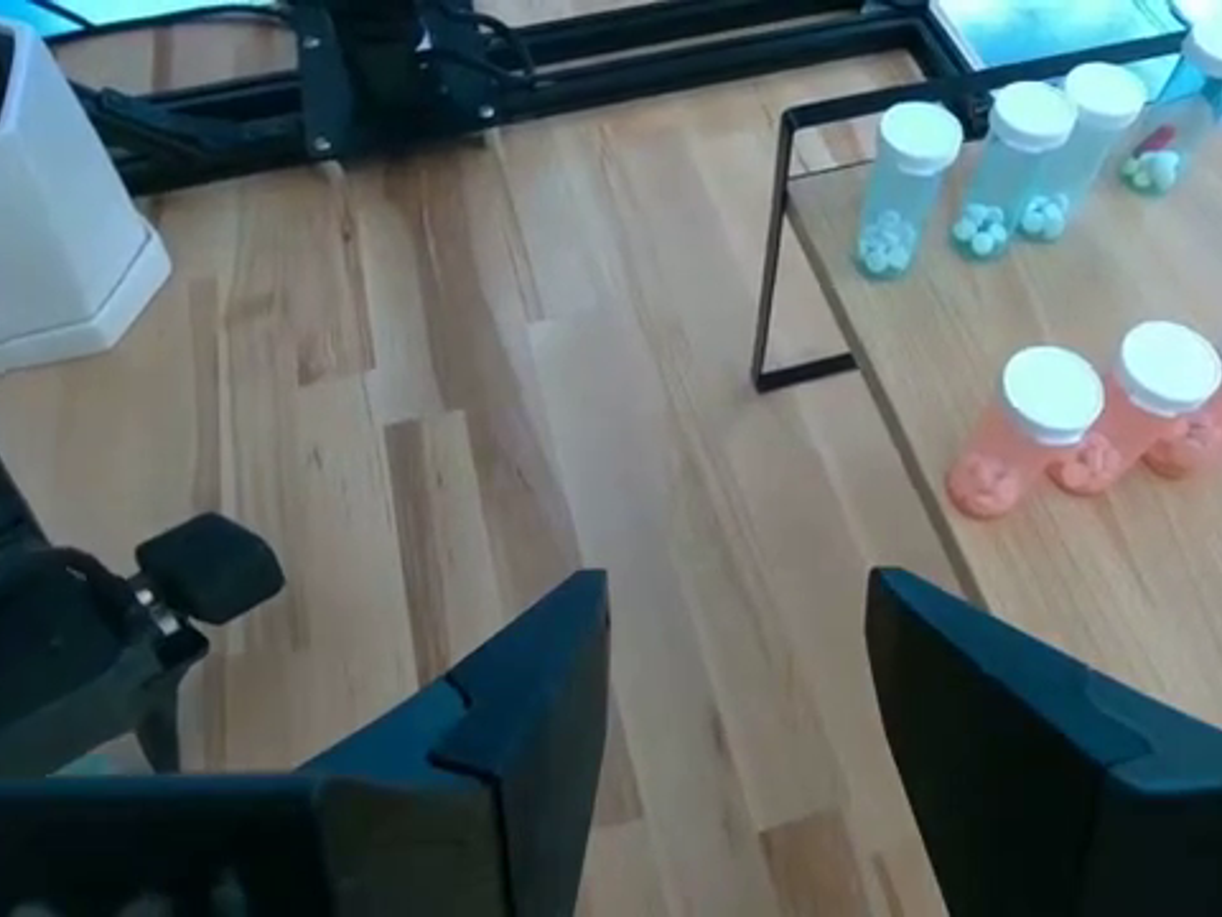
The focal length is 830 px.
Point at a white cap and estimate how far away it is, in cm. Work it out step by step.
Position in the image: (1050, 380)
Opposite edges: (1001, 396), (1103, 396)
Apparent span = 1103 - 1001 = 102 px
Physical span ~ 2.7 cm
Depth = focal length * physical span / apparent span = 830 * 2.7 / 102 = 22.0 cm
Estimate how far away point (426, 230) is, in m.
0.515
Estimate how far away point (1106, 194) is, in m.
0.329
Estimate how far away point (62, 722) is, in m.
0.237
